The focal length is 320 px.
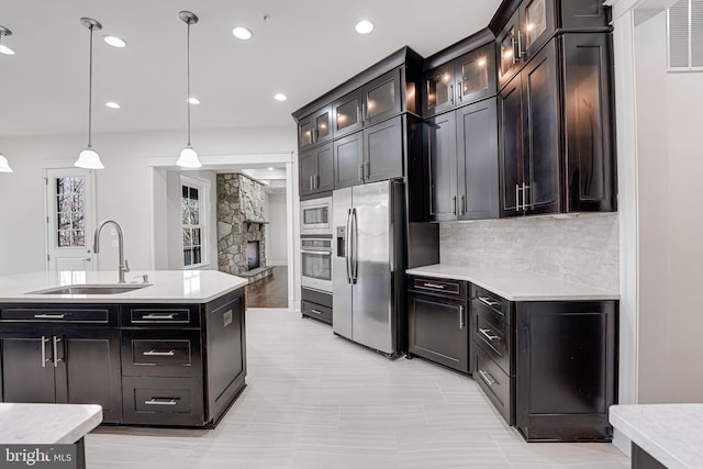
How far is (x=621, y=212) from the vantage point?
1822 millimetres

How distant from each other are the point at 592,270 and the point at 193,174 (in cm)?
659

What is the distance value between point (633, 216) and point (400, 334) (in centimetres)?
205

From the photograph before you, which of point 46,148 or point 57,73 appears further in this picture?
point 46,148

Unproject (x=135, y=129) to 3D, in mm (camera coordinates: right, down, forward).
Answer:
(-3380, -1651, 4980)

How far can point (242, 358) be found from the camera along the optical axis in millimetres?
2541

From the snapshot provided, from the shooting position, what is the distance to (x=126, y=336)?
2.01 metres

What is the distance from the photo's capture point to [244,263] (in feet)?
26.6

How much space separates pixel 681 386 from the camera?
72.3 inches

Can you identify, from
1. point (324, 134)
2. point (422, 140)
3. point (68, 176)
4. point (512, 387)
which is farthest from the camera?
point (68, 176)

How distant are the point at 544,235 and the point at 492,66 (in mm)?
1485

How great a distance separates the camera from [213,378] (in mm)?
2045

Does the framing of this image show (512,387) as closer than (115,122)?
Yes

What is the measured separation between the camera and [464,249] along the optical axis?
3.32 metres

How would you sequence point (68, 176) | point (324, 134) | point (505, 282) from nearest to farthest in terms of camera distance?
point (505, 282) → point (324, 134) → point (68, 176)

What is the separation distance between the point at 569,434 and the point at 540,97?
6.81 feet

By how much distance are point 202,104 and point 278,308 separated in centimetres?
317

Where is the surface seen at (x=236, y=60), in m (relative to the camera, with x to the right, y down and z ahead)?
(-1.12, -1.70, 3.11)

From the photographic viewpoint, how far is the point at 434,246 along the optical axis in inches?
135

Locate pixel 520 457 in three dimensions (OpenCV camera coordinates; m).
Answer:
(0.94, 1.25, 1.78)

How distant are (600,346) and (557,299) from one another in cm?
35

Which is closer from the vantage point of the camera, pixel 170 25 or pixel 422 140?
pixel 170 25

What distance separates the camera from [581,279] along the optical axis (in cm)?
220
